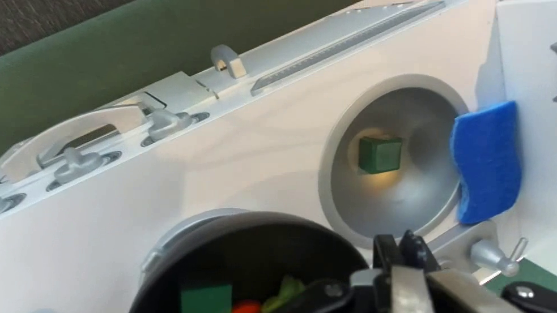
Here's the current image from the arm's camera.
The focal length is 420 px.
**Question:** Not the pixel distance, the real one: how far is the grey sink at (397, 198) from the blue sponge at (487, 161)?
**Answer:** It comes to 3.7 inches.

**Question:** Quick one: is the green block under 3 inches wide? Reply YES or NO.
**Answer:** YES.

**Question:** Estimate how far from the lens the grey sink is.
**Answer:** Depth: 17.1 inches.

